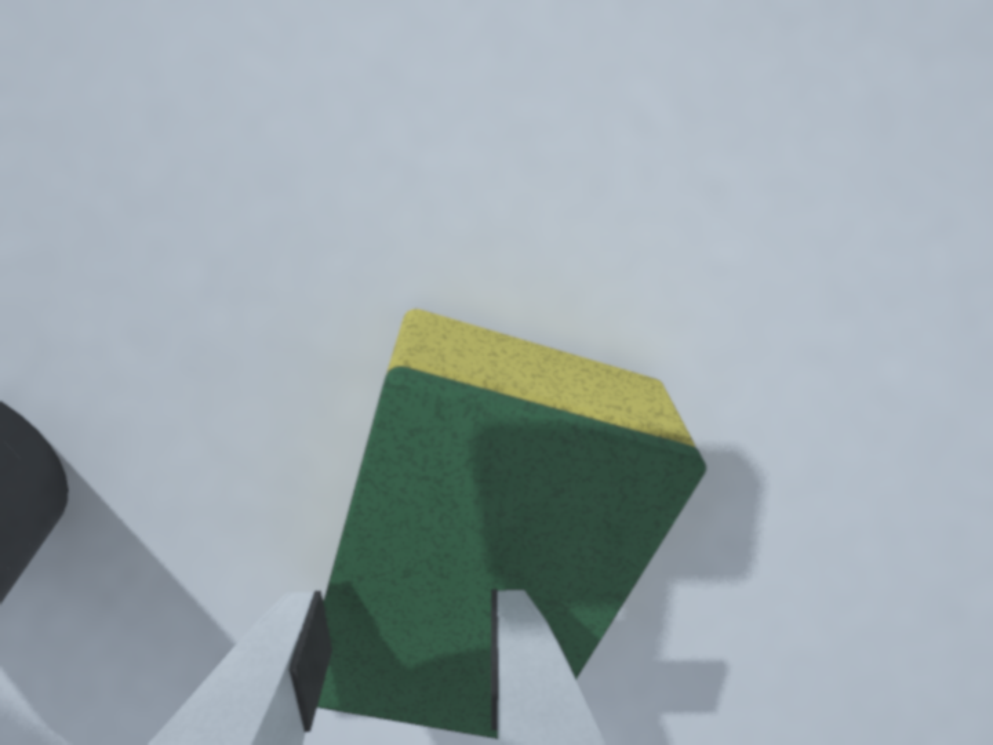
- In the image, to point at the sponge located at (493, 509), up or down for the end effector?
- Head up to aim at the sponge located at (493, 509).
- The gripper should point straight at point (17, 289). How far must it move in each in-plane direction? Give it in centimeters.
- Roughly 9 cm to the left and 5 cm up.
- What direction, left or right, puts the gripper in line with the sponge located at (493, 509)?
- It's right for the sponge located at (493, 509).
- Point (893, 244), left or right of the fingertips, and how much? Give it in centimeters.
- Estimate: 10 cm to the right.
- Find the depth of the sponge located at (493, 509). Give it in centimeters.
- Around 12 cm.
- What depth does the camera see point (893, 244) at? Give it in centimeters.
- I'd estimate 13 cm.
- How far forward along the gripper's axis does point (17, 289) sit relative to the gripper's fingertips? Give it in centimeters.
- 4 cm.
